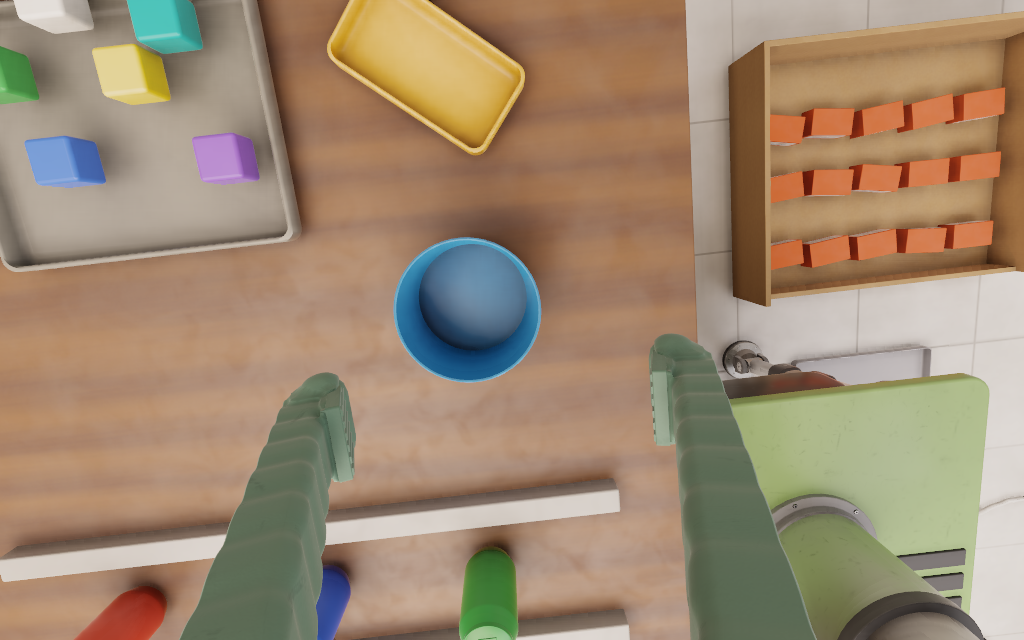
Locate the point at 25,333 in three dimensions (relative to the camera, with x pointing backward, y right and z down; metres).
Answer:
(-0.389, -0.398, 0.011)

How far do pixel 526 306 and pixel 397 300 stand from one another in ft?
0.35

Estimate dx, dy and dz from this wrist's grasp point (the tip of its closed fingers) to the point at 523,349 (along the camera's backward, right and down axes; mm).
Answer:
(-105, 14, -14)

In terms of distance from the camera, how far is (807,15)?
3.432 ft

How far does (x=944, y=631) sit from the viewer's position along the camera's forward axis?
497 millimetres

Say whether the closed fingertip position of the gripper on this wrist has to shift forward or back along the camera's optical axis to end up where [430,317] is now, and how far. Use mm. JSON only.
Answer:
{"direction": "forward", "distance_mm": 154}

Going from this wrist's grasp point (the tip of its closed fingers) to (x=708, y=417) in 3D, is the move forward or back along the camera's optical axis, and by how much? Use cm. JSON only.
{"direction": "back", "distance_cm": 8.4}

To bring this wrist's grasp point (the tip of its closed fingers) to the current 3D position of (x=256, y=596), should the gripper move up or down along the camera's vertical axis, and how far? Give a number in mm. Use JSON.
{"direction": "down", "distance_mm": 18}

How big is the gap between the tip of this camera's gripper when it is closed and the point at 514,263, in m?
0.16

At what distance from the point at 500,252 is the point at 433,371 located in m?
0.11

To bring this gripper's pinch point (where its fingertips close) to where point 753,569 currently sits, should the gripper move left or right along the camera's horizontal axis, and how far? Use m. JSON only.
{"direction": "right", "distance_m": 0.048}

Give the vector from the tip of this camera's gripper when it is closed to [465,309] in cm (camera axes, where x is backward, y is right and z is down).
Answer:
(-15.3, -3.2, -4.4)

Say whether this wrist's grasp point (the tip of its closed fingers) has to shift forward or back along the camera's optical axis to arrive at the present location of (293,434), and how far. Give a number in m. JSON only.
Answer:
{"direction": "back", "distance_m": 0.059}

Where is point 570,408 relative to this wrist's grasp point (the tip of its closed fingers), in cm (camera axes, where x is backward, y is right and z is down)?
(-18.2, 5.6, 4.2)

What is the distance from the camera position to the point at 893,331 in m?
1.19

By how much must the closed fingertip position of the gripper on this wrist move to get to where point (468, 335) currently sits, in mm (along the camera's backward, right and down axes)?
(-158, -30, -23)

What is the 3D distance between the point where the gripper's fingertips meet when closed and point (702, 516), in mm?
138

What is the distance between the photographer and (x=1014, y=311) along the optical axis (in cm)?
119.0

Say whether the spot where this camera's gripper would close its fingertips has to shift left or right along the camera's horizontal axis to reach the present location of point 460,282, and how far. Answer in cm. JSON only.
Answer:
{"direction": "left", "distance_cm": 3.6}

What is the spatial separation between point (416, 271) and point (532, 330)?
3.71 inches
